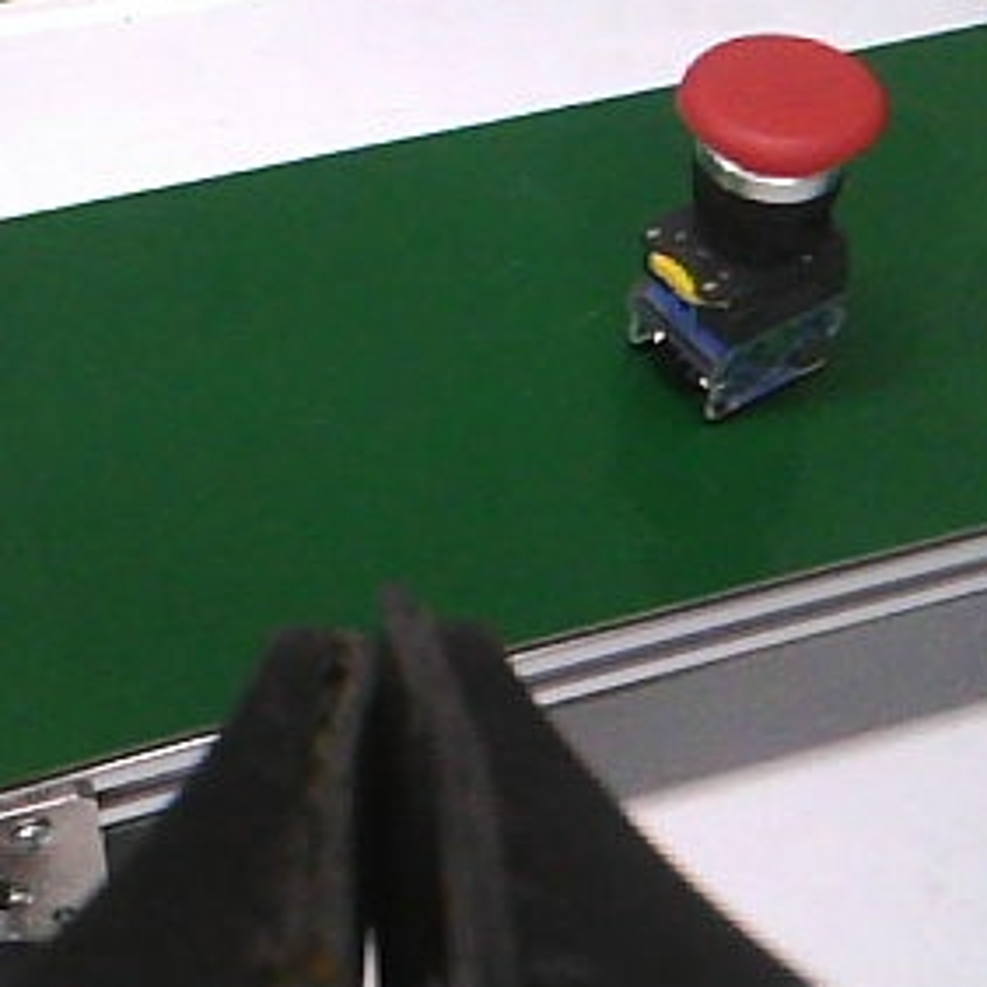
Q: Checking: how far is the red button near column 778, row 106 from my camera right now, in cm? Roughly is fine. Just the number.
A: 31
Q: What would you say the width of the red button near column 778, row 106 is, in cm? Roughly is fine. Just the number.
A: 4
